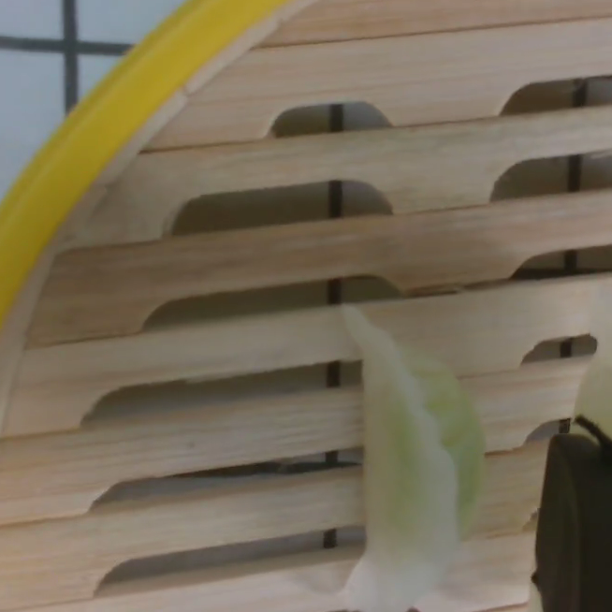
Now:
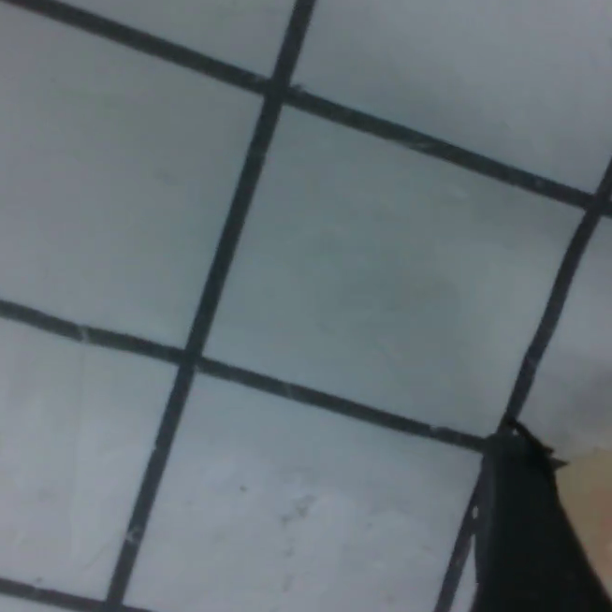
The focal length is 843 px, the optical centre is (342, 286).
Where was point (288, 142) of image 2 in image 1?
out of view
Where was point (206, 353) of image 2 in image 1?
out of view
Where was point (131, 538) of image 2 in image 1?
out of view
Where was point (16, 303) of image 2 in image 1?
out of view
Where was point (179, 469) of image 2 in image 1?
out of view
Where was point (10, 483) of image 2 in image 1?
out of view
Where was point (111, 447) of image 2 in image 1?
out of view
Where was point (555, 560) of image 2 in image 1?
on the gripper
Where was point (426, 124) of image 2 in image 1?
out of view
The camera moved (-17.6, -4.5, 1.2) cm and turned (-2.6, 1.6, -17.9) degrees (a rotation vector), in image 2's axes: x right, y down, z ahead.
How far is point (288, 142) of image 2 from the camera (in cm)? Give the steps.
In image 1: out of view, so can't triangulate
Estimated depth ≈ 11.9 cm
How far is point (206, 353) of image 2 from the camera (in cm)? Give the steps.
In image 1: out of view, so can't triangulate
Estimated depth ≈ 12.3 cm
